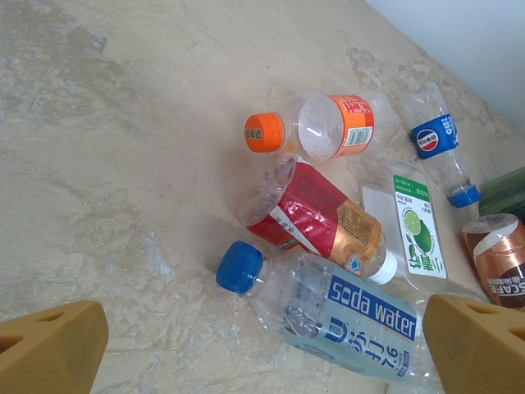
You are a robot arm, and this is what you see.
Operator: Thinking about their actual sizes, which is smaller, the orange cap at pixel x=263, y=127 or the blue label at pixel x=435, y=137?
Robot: The orange cap.
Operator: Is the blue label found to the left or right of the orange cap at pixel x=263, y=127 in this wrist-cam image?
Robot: Right.
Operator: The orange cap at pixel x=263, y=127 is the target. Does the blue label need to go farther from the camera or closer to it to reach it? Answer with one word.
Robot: Closer.
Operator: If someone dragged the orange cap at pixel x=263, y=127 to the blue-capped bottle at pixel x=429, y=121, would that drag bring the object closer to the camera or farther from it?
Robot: Farther.
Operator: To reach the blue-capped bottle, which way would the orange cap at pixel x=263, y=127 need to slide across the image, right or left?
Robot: Right.
